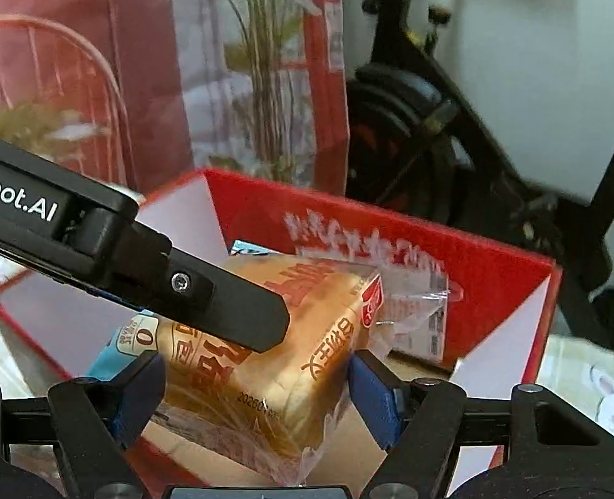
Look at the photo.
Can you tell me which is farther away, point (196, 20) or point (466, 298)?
point (196, 20)
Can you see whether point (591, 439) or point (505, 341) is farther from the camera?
point (505, 341)
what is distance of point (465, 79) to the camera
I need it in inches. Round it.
46 inches
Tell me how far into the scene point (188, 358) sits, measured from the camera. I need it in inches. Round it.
5 inches
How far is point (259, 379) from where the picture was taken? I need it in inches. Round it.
5 inches
